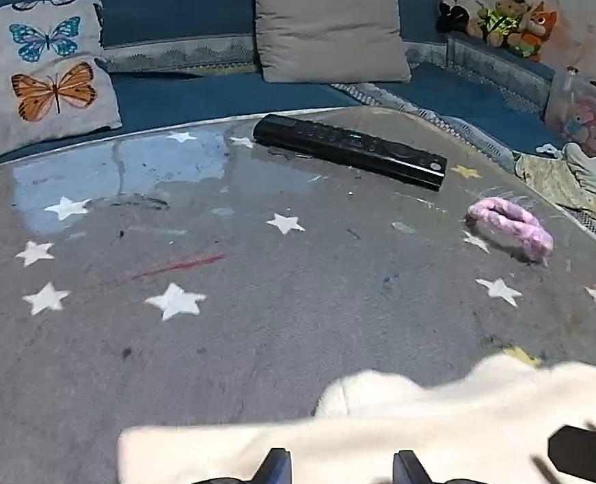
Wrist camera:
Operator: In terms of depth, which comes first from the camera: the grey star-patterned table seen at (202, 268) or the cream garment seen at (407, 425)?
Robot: the cream garment
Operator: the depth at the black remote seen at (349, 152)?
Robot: roughly 413 mm
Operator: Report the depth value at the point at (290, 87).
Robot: roughly 1661 mm
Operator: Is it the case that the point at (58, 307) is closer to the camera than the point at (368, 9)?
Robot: yep
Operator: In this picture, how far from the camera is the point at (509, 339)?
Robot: roughly 266 mm
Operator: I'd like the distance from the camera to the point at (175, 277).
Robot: roughly 275 mm
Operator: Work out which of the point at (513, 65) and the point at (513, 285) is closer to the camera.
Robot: the point at (513, 285)
